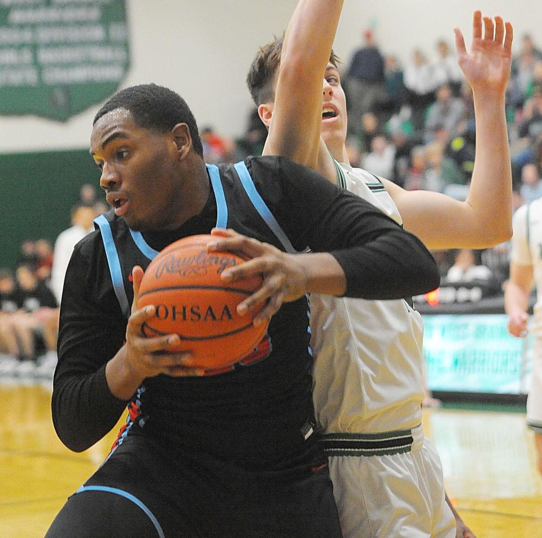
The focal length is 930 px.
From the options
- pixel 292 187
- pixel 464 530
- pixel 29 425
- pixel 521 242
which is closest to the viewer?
pixel 292 187

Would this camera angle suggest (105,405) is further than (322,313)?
No

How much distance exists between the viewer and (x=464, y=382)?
905 centimetres

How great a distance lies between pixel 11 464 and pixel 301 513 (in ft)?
16.1

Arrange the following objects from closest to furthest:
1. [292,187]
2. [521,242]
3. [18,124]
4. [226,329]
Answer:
1. [226,329]
2. [292,187]
3. [521,242]
4. [18,124]

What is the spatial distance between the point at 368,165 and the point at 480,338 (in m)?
7.53

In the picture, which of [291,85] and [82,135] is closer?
[291,85]

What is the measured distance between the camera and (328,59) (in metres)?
2.65

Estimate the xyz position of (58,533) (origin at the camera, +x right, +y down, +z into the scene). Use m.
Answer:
(-0.53, 0.66, 2.33)

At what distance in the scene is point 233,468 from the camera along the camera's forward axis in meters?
2.49

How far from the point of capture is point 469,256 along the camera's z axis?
11562 millimetres

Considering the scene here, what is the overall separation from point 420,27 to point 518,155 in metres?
4.70

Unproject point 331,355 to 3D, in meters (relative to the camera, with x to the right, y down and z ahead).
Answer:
(0.18, 0.25, 2.71)

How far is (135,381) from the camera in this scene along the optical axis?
2217 millimetres

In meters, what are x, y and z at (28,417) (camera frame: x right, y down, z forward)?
(-2.43, 1.49, 9.34)

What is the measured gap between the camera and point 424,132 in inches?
634

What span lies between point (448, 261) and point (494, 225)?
952 centimetres

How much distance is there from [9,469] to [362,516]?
4.70 m

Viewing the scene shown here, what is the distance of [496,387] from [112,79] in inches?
440

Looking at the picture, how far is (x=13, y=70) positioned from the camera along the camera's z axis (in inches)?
667

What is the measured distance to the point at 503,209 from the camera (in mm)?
3129

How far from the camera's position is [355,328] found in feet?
8.98
